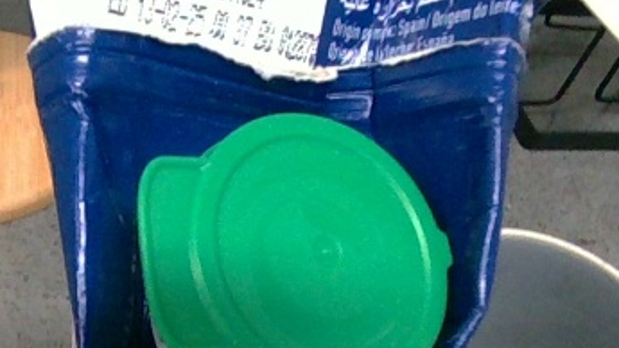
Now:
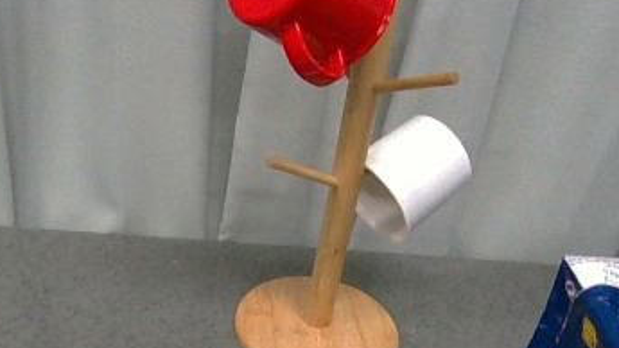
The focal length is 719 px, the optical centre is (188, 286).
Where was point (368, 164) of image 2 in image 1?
out of view
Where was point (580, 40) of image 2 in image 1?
out of view
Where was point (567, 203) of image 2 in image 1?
out of view
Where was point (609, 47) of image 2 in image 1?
out of view
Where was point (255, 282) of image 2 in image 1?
out of view
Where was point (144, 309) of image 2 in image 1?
out of view
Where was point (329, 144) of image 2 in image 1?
out of view
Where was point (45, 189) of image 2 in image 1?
out of view
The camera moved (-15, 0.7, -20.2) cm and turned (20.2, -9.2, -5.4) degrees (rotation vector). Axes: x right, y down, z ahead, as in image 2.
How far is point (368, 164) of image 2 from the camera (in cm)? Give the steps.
Same point in image 1: out of view, so can't triangulate
Estimated depth ≈ 49.6 cm
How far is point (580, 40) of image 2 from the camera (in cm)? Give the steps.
Same point in image 1: out of view, so can't triangulate
Estimated depth ≈ 57.6 cm
